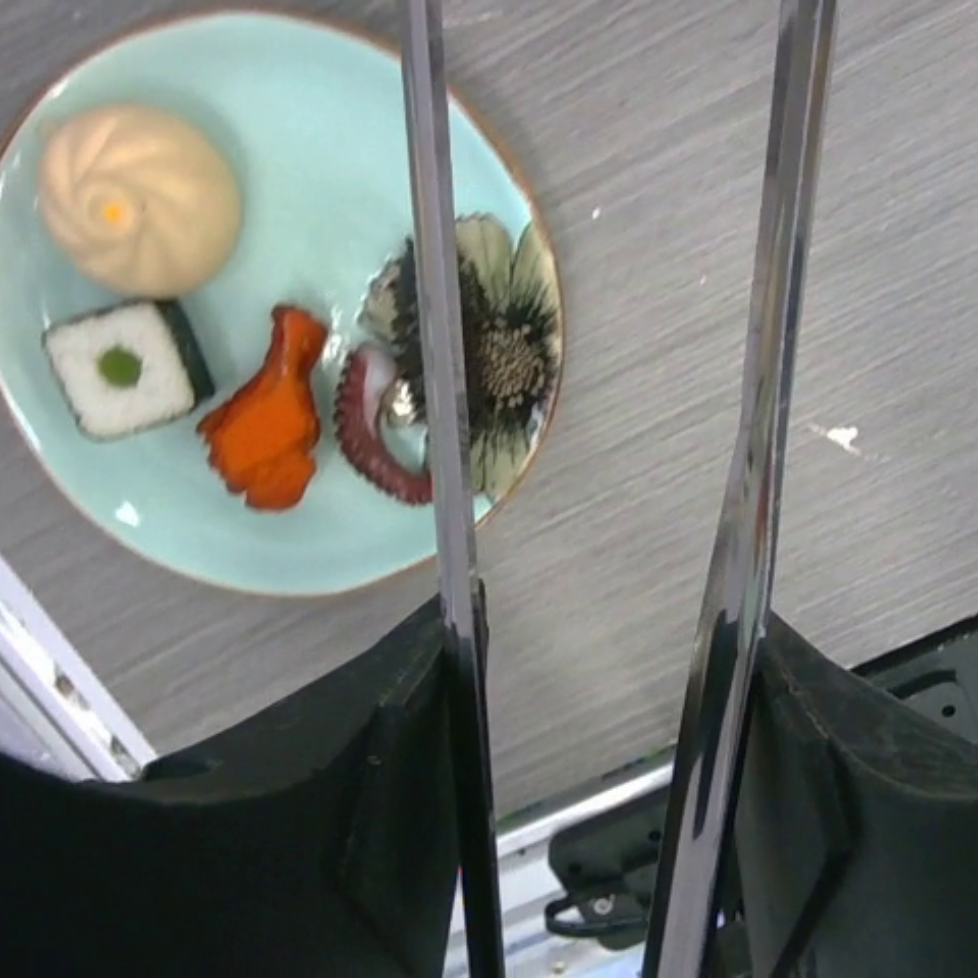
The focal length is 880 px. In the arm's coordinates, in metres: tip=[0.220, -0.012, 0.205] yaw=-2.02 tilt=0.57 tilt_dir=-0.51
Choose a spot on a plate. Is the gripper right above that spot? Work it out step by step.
Plate: pixel (280, 82)
Going straight down, the gripper lands at: (588, 390)
Error right in the image ≈ -0.099 m
Error up in the image ≈ 0.106 m
Image right, in the arm's axes = (cos(yaw), sin(yaw)) = (cos(-2.02), sin(-2.02)) = (-0.434, -0.901)
Image up, in the arm's axes = (-sin(yaw), cos(yaw)) = (0.901, -0.434)
Move = error right × image right + error up × image up = -0.099 × (-0.434, -0.901) + 0.106 × (0.901, -0.434) = (0.138, 0.043) m
Goal = tip + move = (0.220, -0.012) + (0.138, 0.043) = (0.358, 0.031) m
Distance to move = √(0.138² + 0.043²) = 0.145 m
Lined up (within 0.02 m)? 0.145 ≥ 0.02, so no
